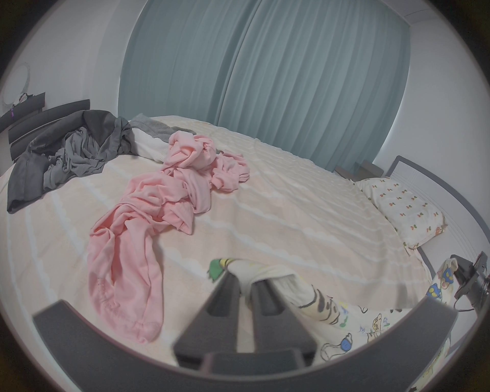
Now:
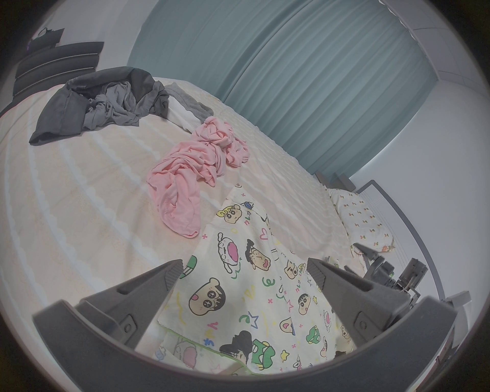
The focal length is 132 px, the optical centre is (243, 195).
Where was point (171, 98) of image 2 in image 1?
[135, 130]
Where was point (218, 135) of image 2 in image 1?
[184, 153]
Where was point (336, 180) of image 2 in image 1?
[360, 169]
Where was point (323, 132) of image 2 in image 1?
[329, 123]
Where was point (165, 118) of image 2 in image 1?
[136, 154]
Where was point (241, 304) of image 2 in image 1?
out of view
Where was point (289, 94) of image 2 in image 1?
[280, 94]
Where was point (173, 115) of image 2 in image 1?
[141, 149]
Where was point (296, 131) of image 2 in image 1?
[301, 130]
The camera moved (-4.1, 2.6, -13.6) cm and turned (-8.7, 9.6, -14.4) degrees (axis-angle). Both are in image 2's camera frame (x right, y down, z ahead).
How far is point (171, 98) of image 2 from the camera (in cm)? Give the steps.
Match in image 1: (135, 130)
Lens distortion: too large to triangulate
Depth ≈ 32.0 cm
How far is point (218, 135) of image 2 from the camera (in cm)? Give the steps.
Match in image 1: (184, 153)
Lens distortion: too large to triangulate
Depth ≈ 30.0 cm
